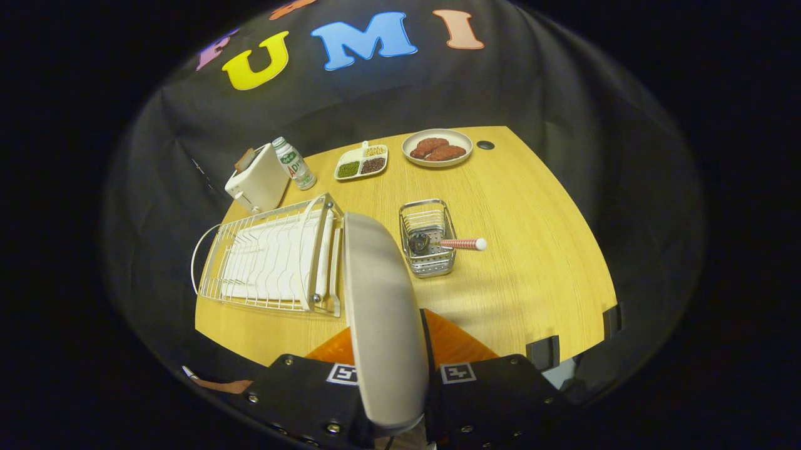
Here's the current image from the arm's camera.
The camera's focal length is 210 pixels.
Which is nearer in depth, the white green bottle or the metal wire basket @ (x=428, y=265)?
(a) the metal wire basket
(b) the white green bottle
a

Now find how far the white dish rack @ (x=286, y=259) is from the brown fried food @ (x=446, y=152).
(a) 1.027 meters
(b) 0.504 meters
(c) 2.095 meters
b

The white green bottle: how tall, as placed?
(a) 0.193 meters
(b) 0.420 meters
a

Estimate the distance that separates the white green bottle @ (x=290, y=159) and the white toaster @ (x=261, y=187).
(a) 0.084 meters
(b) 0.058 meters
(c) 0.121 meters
c

